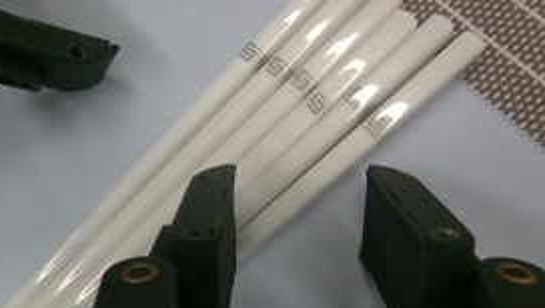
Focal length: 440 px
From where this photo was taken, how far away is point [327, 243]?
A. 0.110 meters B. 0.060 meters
A
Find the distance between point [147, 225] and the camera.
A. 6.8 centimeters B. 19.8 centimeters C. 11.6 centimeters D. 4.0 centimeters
C
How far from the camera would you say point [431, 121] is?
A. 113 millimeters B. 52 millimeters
A
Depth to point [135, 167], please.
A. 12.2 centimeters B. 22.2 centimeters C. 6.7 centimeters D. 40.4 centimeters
A
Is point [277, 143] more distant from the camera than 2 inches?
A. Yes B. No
A
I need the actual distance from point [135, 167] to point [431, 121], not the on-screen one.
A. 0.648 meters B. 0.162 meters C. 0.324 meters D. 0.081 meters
D
